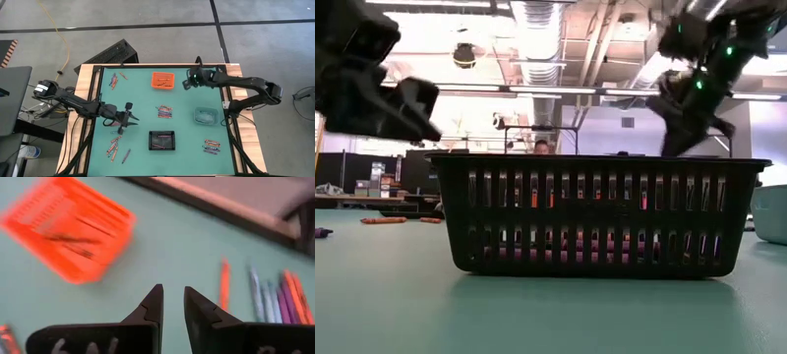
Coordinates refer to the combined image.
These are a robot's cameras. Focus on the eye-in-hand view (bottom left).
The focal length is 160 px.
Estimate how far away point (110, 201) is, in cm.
22.4
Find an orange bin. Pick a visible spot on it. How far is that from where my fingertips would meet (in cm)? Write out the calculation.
Where the fingertips would meet: pixel (175, 293), depth ≈ 10.9 cm
Orange bin: pixel (69, 229), depth ≈ 27.4 cm
Ahead = object depth - fingertip depth = 27.4 - 10.9 = 16.5 cm
Right of the fingertips ≈ -16.7 cm
Down from the fingertips ≈ -8.3 cm
Total distance = √(ahead² + right² + down²) = √(16.5² + (-16.7)² + (-8.3)²) = 24.9 cm
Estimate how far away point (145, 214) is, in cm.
28.0
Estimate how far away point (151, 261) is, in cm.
25.0
